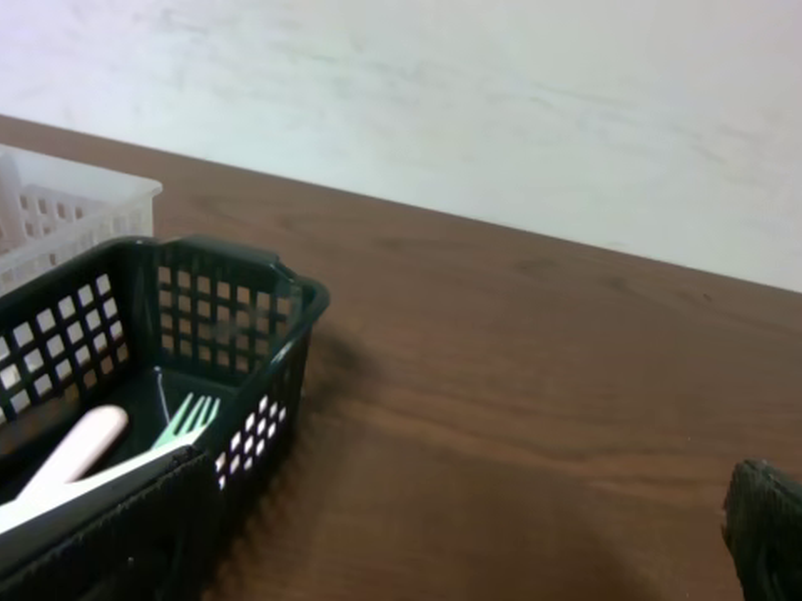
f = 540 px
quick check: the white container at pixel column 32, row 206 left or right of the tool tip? That's left.
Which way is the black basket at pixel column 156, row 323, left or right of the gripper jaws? Going by the photo, left.
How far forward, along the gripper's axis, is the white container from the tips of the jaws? Looks like 27.4 centimetres.
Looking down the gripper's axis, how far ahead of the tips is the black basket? The black basket: 20.5 centimetres.
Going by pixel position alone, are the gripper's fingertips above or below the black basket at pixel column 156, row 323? The gripper's fingertips appear below the black basket at pixel column 156, row 323 in the picture.
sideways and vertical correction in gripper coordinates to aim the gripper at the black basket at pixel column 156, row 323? Shift 18.2 centimetres left and 7.2 centimetres down.
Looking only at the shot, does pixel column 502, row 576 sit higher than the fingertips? No.
